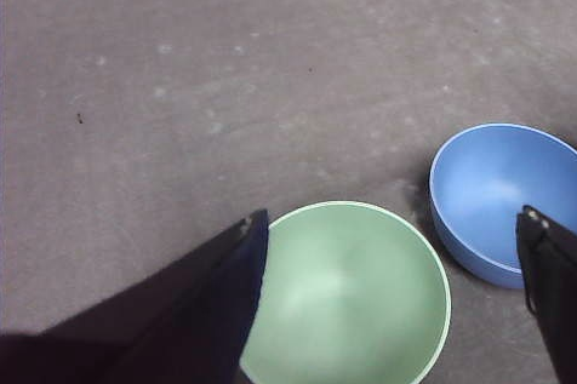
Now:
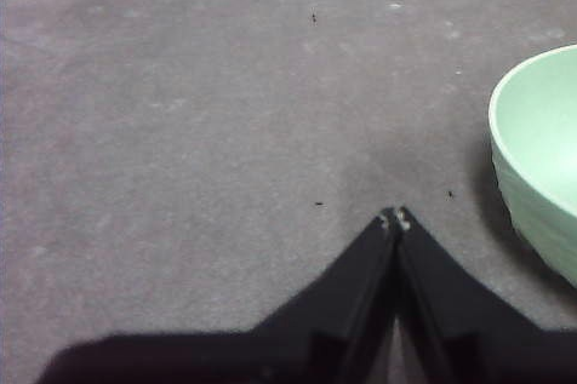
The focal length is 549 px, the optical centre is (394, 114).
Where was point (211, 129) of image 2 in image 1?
[1, 286]
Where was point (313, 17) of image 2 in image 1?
[79, 117]
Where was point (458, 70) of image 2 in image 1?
[220, 176]
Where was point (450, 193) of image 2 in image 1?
hidden
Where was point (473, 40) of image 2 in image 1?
[233, 135]
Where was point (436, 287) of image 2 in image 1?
on the gripper
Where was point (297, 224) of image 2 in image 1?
hidden
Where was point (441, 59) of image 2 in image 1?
[205, 164]
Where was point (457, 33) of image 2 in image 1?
[218, 126]
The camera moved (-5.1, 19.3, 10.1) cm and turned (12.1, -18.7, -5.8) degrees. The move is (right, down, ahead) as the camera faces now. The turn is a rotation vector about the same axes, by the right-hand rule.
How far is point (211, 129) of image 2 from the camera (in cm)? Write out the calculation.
Same point in image 1: (1, 286)
Lens distortion: small
With the camera's turn undone = (1, 286) rotated by (-12.1, 18.7, 5.8) degrees = (190, 354)
Parallax in y = 354 - 129 = 225 px
Pixels from centre = 354 - 114 = 240 px
Depth = (focal length * move down - pixels from centre * move ahead) / parallax = (549 * 19.3 - 240 * 10.1) / 225 = (10595.7 - 2424) / 225 = 8171.7 / 225 = 36.3 cm
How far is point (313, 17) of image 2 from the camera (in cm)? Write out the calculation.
Same point in image 1: (79, 117)
Lens distortion: small
With the camera's turn undone = (79, 117) rotated by (-12.1, 18.7, 5.8) degrees = (278, 208)
Parallax in y = 208 - 17 = 191 px
Pixels from centre = 208 - 114 = 94 px
Depth = (focal length * move down - pixels from centre * move ahead) / parallax = (549 * 19.3 - 94 * 10.1) / 191 = (10595.7 - 949.4) / 191 = 9646.3 / 191 = 50.5 cm
